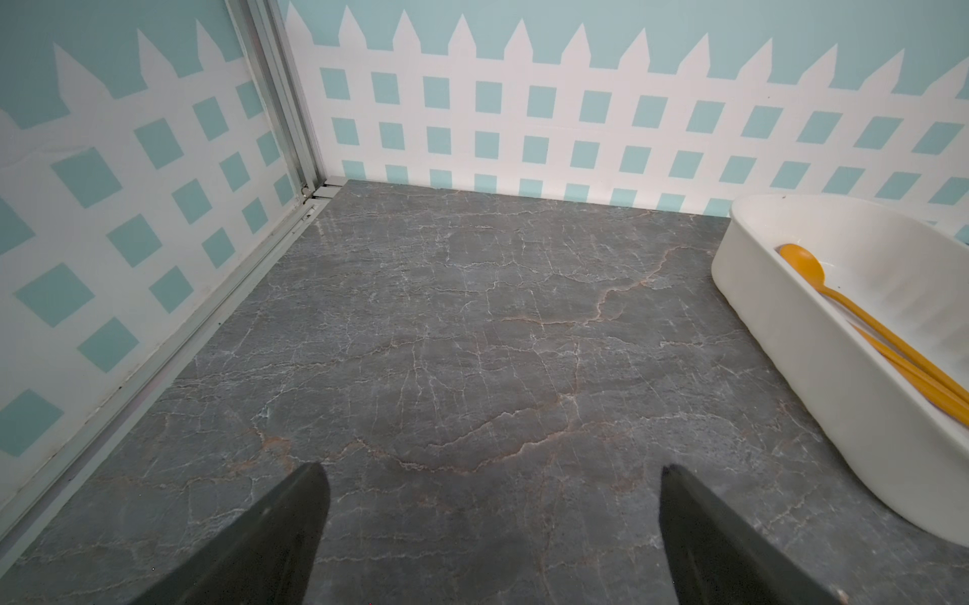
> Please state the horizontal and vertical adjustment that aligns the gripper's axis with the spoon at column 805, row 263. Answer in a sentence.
The in-plane displacement from the gripper axis to the spoon at column 805, row 263 amounts to 29.4 centimeters right and 3.0 centimeters down.
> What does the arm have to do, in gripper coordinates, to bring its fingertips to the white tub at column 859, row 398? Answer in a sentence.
In the end effector's own frame, reaching the white tub at column 859, row 398 takes a move of 20.3 centimeters right, 4.3 centimeters down and 7.7 centimeters forward.
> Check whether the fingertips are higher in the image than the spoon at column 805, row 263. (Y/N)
N.
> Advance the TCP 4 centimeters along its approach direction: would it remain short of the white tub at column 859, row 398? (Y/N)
Y
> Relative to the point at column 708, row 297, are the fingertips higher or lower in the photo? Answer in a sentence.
In the photo, the fingertips appear lower than the point at column 708, row 297.
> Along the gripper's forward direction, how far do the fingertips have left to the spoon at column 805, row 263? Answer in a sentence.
The forward offset of the spoon at column 805, row 263 from the gripper's fingertips along the tool axis is 22.5 centimeters.
